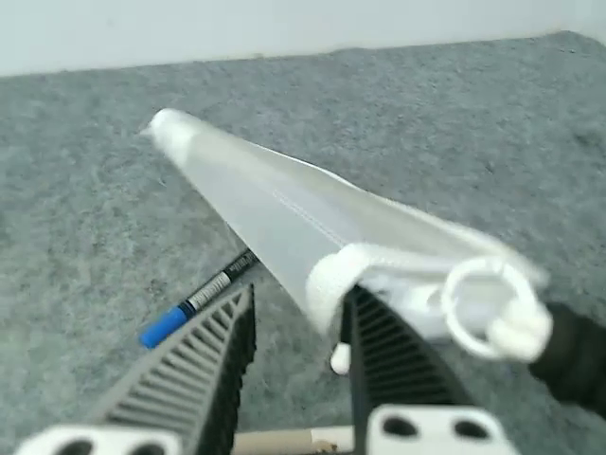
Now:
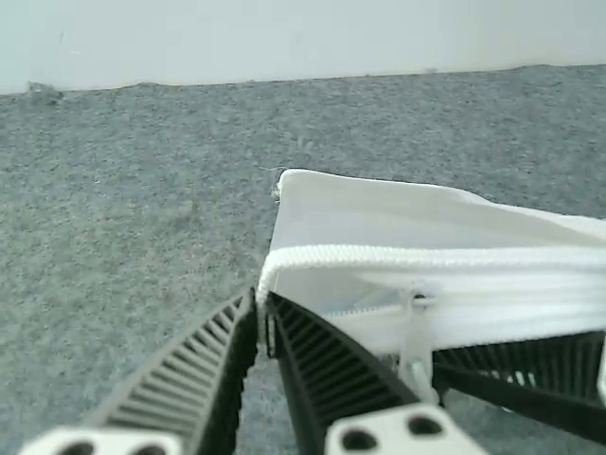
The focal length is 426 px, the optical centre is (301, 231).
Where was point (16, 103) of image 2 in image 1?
out of view
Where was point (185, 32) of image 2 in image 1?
out of view
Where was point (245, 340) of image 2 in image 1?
on the gripper
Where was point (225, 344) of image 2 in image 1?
on the gripper
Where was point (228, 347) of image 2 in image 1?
on the gripper
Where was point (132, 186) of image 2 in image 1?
out of view
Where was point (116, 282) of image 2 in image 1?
out of view
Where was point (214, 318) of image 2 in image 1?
on the gripper
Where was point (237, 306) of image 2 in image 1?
on the gripper
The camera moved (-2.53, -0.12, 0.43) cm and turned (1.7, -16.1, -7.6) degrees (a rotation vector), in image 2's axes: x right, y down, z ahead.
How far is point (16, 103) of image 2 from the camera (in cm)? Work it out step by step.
Match in image 1: out of view, so can't triangulate
Depth by eye ≈ 36.4 cm
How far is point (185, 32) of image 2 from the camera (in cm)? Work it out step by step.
Match in image 1: out of view, so can't triangulate
Depth by eye ≈ 36.0 cm
